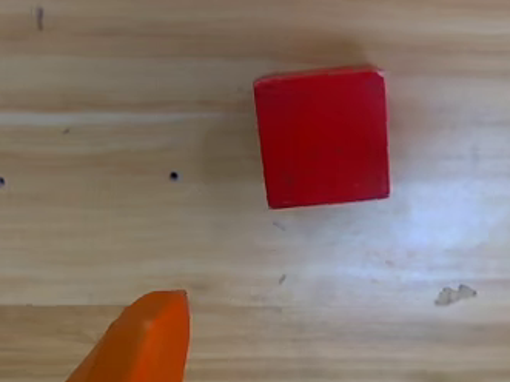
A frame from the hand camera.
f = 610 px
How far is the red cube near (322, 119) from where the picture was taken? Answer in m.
0.186 m
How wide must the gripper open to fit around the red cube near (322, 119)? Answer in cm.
3.9 cm
